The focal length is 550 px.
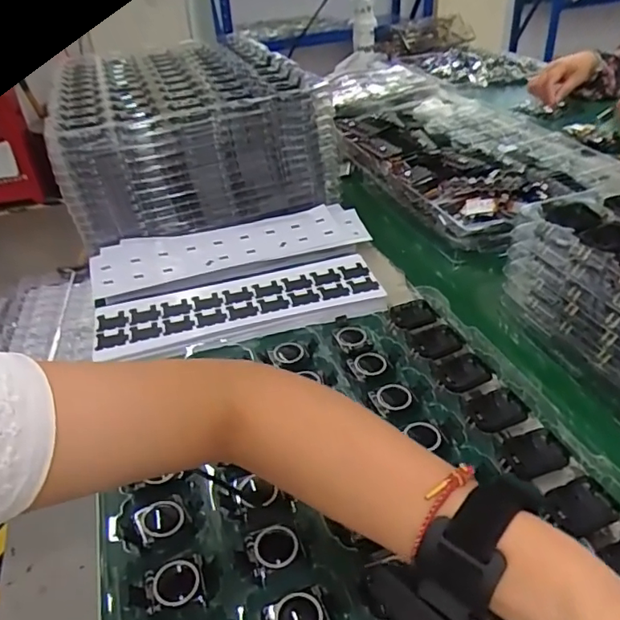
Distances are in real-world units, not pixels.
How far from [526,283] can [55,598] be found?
3.821ft

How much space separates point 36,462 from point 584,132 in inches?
39.06

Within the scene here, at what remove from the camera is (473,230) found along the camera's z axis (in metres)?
0.662

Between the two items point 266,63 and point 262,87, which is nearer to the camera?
point 262,87

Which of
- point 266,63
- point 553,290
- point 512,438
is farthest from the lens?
point 266,63

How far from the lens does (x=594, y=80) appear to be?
1.074 metres

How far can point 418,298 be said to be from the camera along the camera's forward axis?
555mm

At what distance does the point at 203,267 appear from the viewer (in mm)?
641

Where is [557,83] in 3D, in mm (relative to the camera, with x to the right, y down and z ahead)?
(465, -425, 1039)

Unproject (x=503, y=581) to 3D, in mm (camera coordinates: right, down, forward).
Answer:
(81, 114, 233)

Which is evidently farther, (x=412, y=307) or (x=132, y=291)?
(x=132, y=291)

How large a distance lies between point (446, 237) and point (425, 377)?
282 mm

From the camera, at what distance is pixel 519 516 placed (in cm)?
24.2

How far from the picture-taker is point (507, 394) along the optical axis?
1.466 feet

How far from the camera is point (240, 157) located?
0.685m

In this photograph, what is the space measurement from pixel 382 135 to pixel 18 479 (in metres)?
0.810

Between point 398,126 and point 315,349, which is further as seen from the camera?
point 398,126

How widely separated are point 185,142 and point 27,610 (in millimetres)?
1055

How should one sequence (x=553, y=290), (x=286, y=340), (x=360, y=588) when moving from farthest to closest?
1. (x=286, y=340)
2. (x=553, y=290)
3. (x=360, y=588)

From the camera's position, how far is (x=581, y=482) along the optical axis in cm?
37.7

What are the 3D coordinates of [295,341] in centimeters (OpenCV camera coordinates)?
(-1.4, 3.0, 53.3)

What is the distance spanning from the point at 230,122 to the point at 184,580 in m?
0.504

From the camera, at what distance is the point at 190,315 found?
576 millimetres
